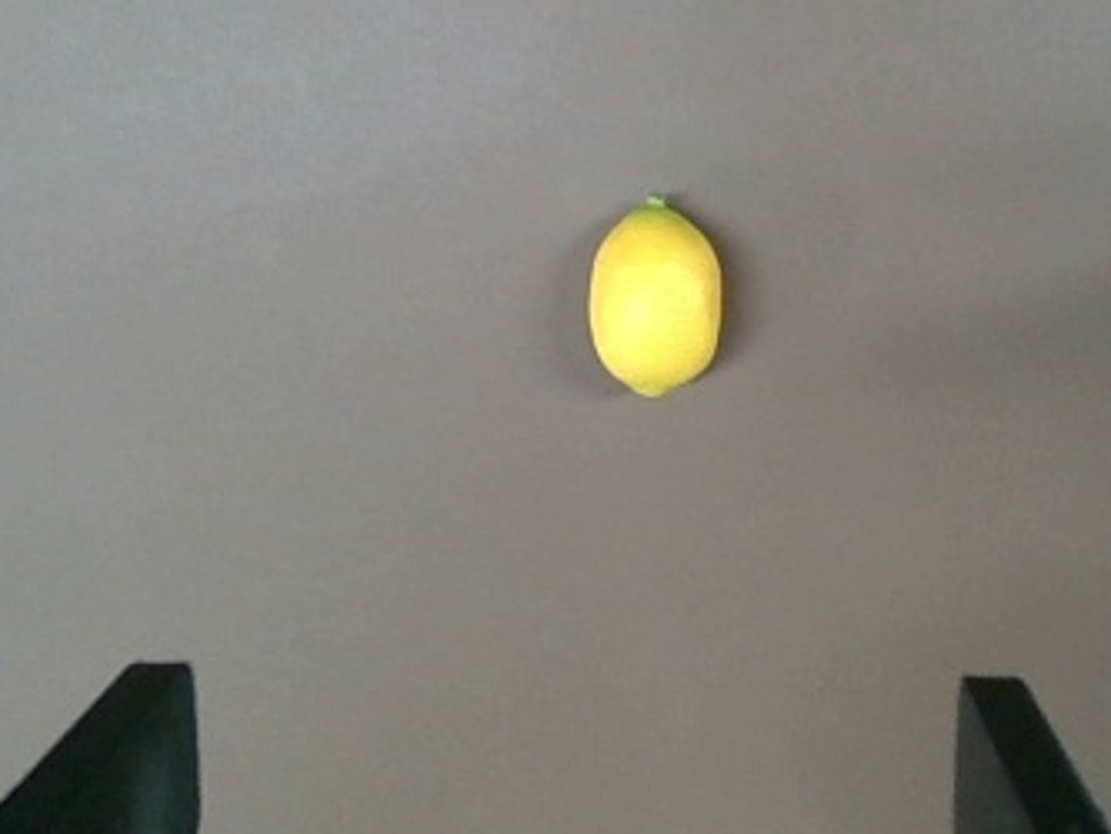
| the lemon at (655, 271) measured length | 9.1 centimetres |
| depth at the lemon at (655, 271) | 58.3 centimetres |
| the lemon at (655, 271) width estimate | 5.8 centimetres |
